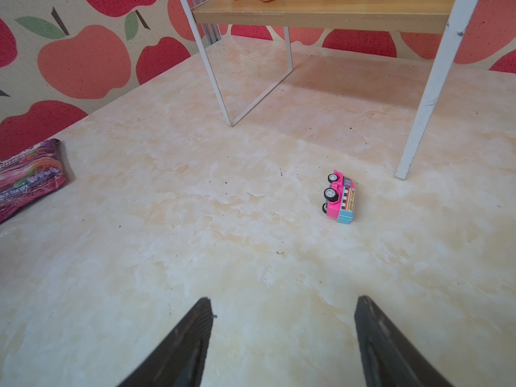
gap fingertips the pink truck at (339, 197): 6.2 inches
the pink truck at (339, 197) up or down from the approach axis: down
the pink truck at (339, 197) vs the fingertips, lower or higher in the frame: higher
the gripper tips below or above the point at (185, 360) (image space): above
